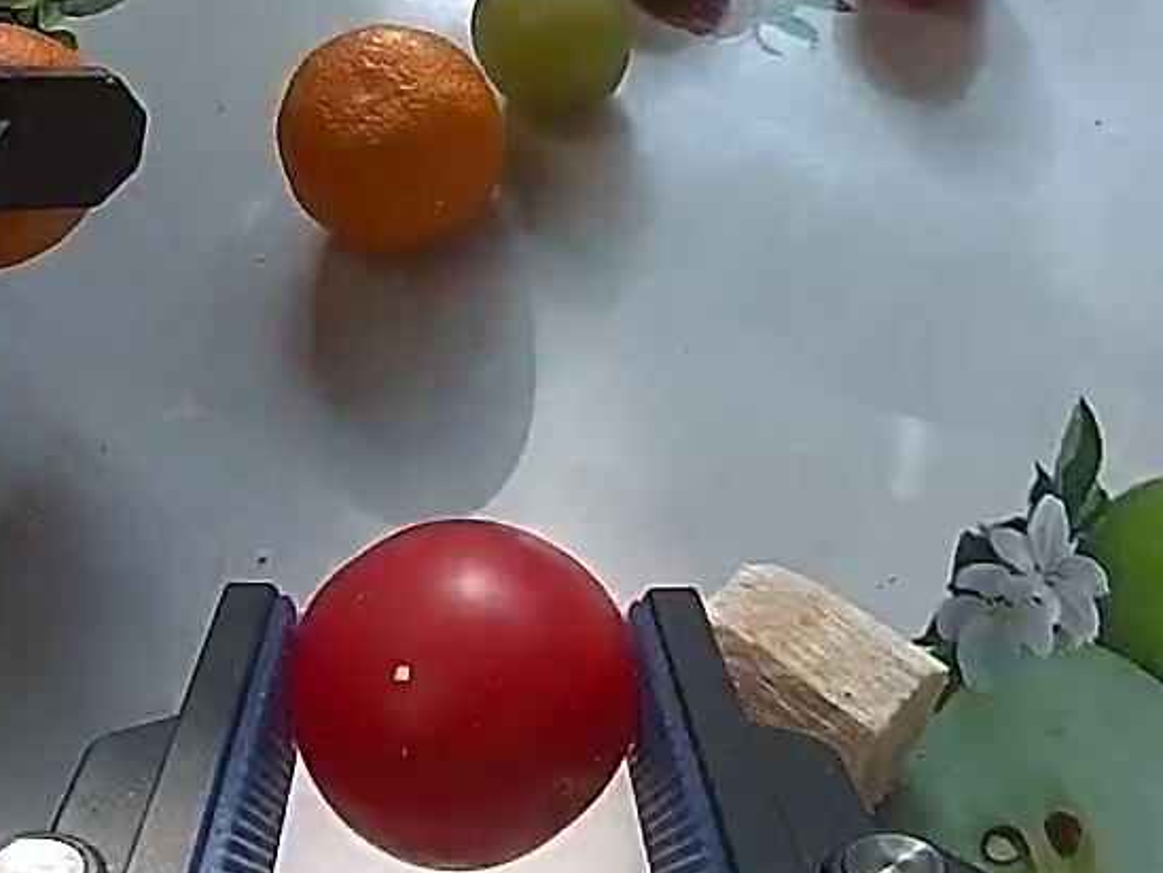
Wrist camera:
**The red tomato at pixel x=458, y=668 less wide than 7 cm?**
Yes

**The red tomato at pixel x=458, y=668 or the green tomato at pixel x=551, y=28, which one's closer? Reply in plain English.**
Measured from the camera, the closer of the green tomato at pixel x=551, y=28 and the red tomato at pixel x=458, y=668 is the red tomato.

